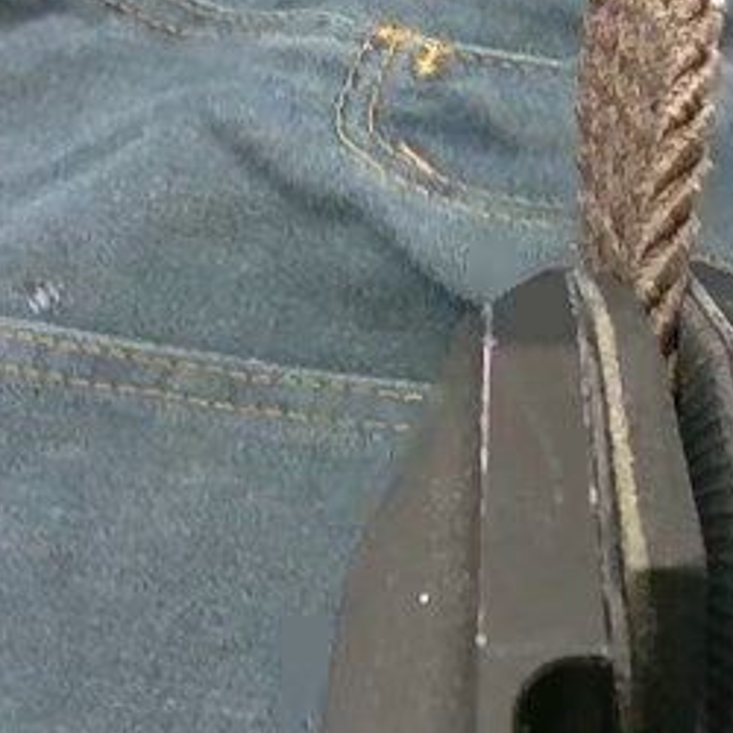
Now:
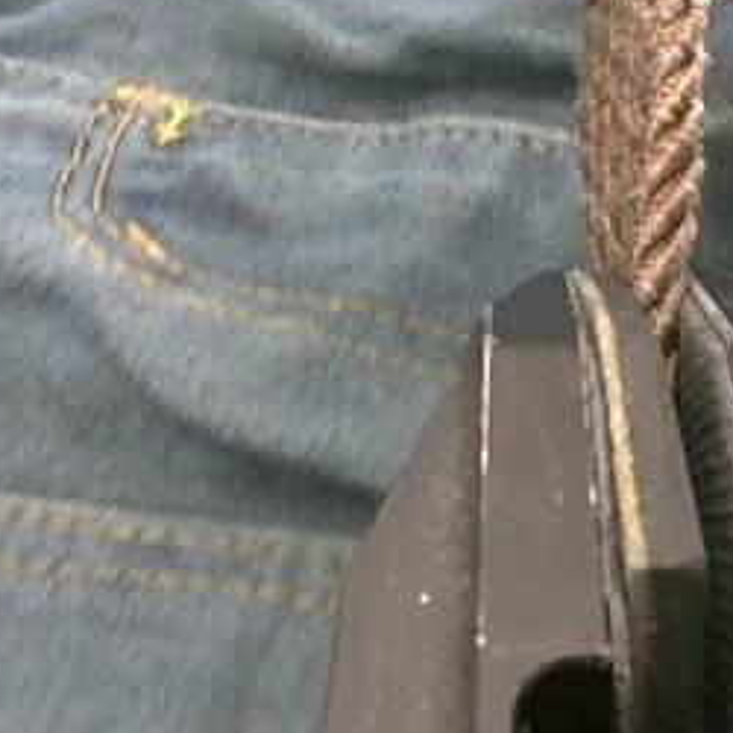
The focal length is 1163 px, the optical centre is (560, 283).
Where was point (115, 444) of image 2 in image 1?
[405, 328]
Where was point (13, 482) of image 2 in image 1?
[320, 360]
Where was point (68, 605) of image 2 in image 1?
[374, 452]
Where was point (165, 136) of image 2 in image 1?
[424, 69]
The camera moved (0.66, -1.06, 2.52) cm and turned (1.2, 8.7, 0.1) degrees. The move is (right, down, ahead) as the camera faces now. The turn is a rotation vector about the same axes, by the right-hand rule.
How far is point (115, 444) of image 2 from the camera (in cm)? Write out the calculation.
Same point in image 1: (405, 328)
Lens distortion: small
Without the rotation = (405, 328) rotated by (-1.2, -8.7, -0.1) degrees = (220, 355)
Disparity in x = 220 - 115 = 105 px
Pixels from centre = 220 - 560 = -340 px
Depth = (focal length * move right - pixels from centre * move ahead) / disparity = (1163 * 0.66 - (-340) * 2.52) / 105 = (767.58 - (-856.8)) / 105 = 1624.38 / 105 = 15.5 cm
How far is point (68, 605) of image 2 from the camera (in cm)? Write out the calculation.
Same point in image 1: (374, 452)
Lens distortion: small
Without the rotation = (374, 452) rotated by (-1.2, -8.7, -0.1) degrees = (186, 484)
Disparity in y = 484 - 605 = -121 px
Pixels from centre = 484 - 283 = 201 px
Depth = (focal length * move down - pixels from centre * move ahead) / disparity = (1163 * (-1.06) - 201 * 2.52) / (-121) = (-1232.78 - 506.52) / (-121) = -1739.3 / (-121) = 14.4 cm
